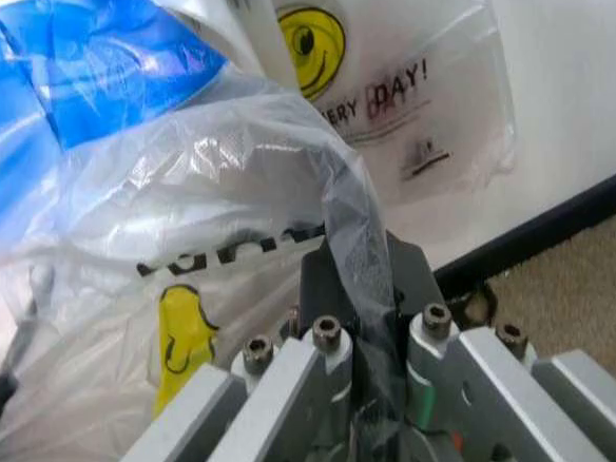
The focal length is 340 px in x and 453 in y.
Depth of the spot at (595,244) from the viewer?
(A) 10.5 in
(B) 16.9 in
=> B
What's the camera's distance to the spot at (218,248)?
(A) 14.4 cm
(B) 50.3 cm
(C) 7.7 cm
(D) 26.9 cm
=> A
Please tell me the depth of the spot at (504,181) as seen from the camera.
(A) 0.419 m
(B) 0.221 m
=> A
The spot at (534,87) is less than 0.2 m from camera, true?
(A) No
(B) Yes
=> A
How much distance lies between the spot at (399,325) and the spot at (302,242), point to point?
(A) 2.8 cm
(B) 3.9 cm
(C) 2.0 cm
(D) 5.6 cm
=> D
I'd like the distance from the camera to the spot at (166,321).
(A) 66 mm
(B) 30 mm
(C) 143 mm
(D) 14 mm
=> C
